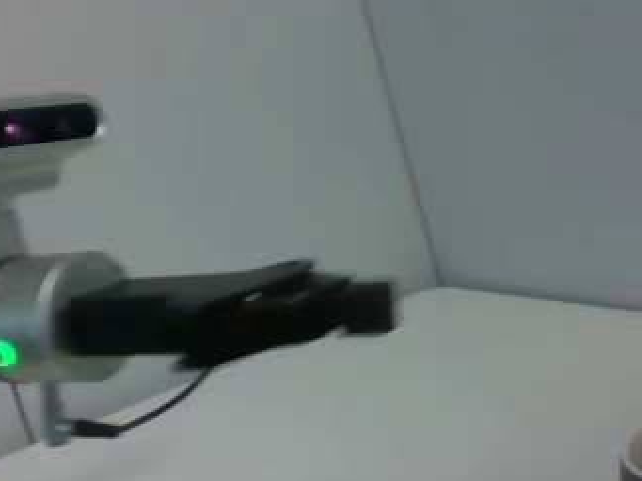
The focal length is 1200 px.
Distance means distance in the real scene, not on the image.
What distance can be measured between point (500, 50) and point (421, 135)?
14.7cm

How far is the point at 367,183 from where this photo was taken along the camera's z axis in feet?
3.376

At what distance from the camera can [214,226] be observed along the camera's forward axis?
973 mm

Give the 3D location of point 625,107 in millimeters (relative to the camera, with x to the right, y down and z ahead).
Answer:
(196, -85, 776)

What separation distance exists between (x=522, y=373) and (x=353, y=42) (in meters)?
0.366

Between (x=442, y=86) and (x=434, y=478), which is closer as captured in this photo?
(x=434, y=478)

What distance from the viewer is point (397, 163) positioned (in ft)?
3.412

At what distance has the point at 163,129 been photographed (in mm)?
949

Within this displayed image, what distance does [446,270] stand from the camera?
103.6 cm

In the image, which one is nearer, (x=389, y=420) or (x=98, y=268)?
(x=98, y=268)

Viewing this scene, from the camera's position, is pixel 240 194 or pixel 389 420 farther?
pixel 240 194

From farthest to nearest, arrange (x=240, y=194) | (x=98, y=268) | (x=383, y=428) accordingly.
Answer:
(x=240, y=194) → (x=383, y=428) → (x=98, y=268)

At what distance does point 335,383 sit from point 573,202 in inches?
8.35

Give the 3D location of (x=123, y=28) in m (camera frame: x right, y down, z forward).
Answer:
(-0.153, -0.165, 0.930)

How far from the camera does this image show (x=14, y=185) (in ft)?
1.896

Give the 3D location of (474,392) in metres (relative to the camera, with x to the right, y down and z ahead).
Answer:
(0.097, 0.096, 0.759)

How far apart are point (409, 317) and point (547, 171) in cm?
18.6

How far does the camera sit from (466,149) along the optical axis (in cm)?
94.9

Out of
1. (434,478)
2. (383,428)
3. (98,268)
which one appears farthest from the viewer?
(383,428)

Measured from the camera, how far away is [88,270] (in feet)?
1.810

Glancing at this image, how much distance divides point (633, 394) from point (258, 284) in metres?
0.277

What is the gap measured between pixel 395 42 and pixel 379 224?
157mm

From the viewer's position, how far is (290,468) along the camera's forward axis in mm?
713
